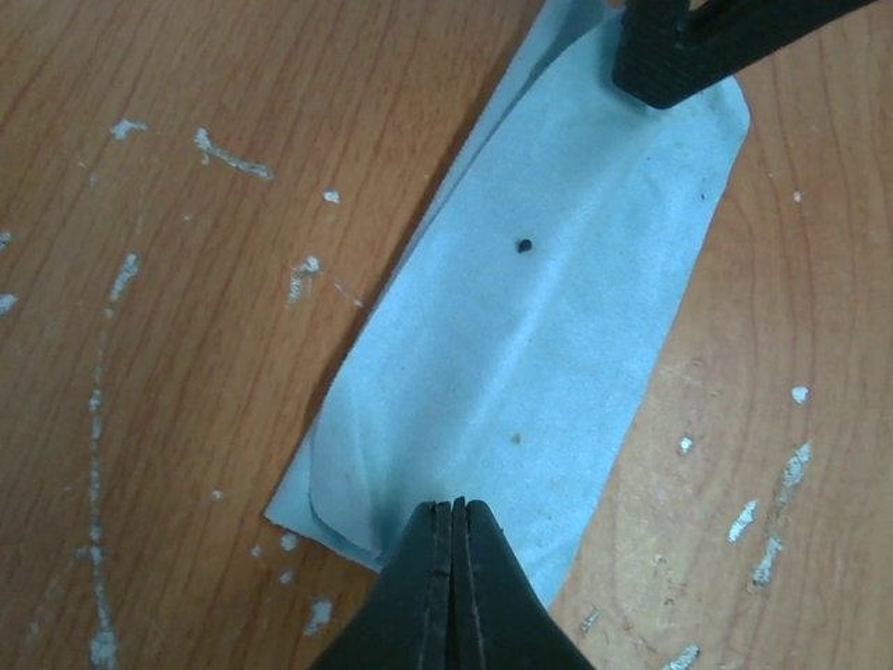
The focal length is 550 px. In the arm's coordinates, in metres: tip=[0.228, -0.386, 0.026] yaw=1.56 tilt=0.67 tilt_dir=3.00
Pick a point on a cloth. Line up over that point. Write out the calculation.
Cloth: pixel (491, 383)
Where the gripper would land: (449, 536)
Error right in the picture: about 0.010 m
Error up in the picture: about 0.028 m
Picture right, in the arm's axes = (cos(yaw), sin(yaw)) = (cos(1.56), sin(1.56)) = (0.011, 1.000)
Picture up, in the arm's axes = (-sin(yaw), cos(yaw)) = (-1.000, 0.011)
Move = error right * picture right + error up * picture up = 0.010 * (0.011, 1.000) + 0.028 * (-1.000, 0.011) = (-0.028, 0.010) m
Goal = tip + move = (0.228, -0.386) + (-0.028, 0.010) = (0.200, -0.376) m
Distance to move = sqrt((-0.028)^2 + 0.010^2) = 0.030 m
Lined up before the move (within 0.02 m)? 0.030 >= 0.02, so no
